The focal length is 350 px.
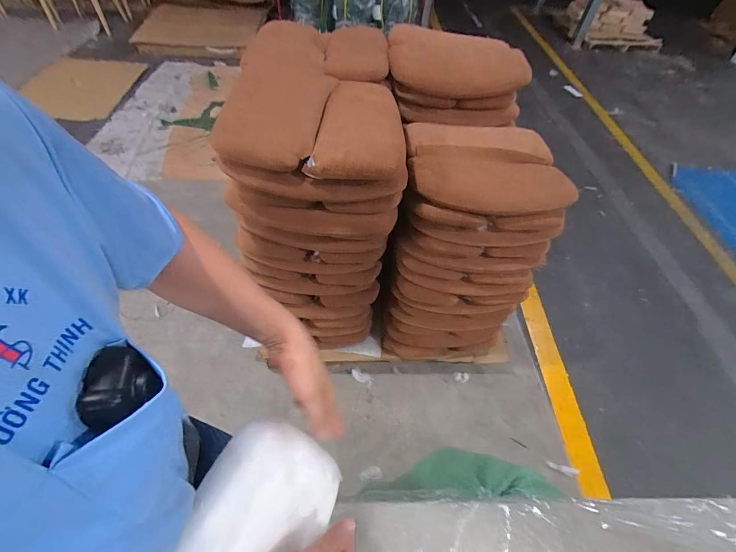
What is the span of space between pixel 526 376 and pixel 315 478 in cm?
131.7

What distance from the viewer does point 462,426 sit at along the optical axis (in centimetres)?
134.8

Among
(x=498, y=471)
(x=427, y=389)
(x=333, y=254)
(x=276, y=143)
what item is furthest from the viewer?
(x=427, y=389)

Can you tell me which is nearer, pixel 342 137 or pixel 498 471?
pixel 498 471

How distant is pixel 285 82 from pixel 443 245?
1.981 ft

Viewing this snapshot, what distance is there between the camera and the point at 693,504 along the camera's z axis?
1.832ft

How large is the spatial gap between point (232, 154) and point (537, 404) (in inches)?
57.02

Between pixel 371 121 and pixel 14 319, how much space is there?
0.834 metres

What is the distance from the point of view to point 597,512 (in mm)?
539

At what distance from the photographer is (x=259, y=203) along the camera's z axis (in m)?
0.847

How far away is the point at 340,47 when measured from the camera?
3.818 feet

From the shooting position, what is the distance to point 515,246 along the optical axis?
1017mm

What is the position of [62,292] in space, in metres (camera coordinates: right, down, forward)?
(-0.184, 0.010, 0.213)

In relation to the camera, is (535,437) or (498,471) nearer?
(498,471)

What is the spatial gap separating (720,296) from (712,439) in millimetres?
939

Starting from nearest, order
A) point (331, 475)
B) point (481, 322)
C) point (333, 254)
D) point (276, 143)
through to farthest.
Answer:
point (331, 475) → point (276, 143) → point (333, 254) → point (481, 322)

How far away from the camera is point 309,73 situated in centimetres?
98.0

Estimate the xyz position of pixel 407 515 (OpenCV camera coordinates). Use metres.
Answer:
(0.059, 0.354, 0.522)

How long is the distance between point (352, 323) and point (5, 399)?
3.643ft

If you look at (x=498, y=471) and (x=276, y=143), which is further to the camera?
(x=276, y=143)

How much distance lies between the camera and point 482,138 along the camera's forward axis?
1068mm

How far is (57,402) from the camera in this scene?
20.1 cm

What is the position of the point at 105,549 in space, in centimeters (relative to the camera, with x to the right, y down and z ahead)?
(-17.1, 17.8, 23.0)
